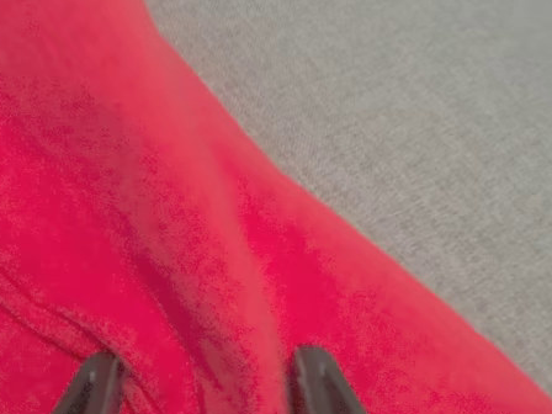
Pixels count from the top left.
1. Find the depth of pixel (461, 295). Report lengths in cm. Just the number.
14.1
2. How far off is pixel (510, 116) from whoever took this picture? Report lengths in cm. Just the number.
18.6
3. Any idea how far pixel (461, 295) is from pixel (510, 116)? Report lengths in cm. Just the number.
6.9
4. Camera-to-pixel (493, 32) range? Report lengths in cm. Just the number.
21.0
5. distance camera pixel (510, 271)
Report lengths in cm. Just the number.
15.1
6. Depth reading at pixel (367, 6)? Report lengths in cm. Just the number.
19.7
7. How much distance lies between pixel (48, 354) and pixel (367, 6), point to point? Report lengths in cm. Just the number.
14.7
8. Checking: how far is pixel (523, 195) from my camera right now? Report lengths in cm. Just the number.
16.8
